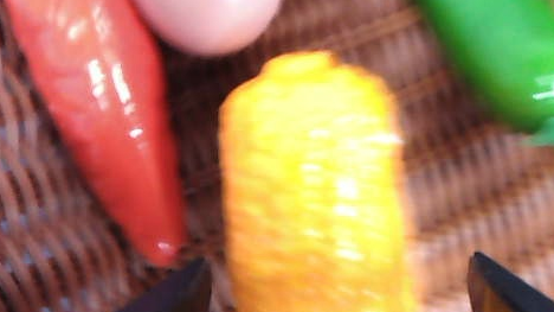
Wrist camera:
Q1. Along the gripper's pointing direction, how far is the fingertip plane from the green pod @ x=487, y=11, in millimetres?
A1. About 40 mm

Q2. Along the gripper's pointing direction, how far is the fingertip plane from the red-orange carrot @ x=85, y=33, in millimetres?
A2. About 27 mm

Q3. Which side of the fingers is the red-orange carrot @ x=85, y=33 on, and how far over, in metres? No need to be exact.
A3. Left: 0.06 m

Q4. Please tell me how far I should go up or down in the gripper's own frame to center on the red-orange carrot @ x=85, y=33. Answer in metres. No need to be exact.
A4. Up: 0.05 m

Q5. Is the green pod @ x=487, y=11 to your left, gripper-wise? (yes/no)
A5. No

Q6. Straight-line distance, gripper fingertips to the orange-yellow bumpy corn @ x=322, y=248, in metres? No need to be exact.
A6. About 0.01 m

